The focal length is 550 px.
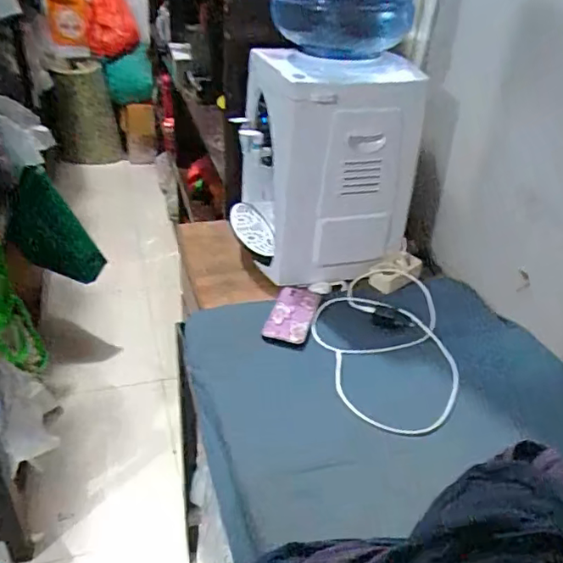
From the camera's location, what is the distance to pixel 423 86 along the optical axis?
104.8cm

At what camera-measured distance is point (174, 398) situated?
1910 mm

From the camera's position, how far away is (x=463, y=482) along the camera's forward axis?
70.1 cm

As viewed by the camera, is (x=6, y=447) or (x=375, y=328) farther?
(x=6, y=447)

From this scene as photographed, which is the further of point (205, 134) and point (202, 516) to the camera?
point (205, 134)

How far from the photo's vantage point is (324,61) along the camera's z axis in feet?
3.364

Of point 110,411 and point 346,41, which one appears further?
point 110,411

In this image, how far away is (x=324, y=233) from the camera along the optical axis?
3.828 ft

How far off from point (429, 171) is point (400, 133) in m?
0.119

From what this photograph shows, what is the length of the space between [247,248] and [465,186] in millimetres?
550

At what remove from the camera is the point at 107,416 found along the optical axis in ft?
6.310

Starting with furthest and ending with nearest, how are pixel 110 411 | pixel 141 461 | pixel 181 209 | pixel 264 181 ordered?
pixel 181 209
pixel 110 411
pixel 141 461
pixel 264 181

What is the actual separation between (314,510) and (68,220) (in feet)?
4.276

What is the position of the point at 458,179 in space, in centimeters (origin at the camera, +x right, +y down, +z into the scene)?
(42.3, -24.5, 132.6)

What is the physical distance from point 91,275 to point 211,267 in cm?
81.6

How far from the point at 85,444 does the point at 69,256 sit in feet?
2.052

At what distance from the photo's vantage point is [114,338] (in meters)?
2.268

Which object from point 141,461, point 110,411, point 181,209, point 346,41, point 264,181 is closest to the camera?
point 346,41

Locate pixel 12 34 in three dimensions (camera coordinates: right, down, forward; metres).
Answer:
(-1.083, -0.995, 2.229)

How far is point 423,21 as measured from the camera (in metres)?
1.230

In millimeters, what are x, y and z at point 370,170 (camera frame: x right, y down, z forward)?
(175, -216, 1081)

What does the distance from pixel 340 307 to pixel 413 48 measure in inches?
26.09

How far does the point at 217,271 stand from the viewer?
1261mm
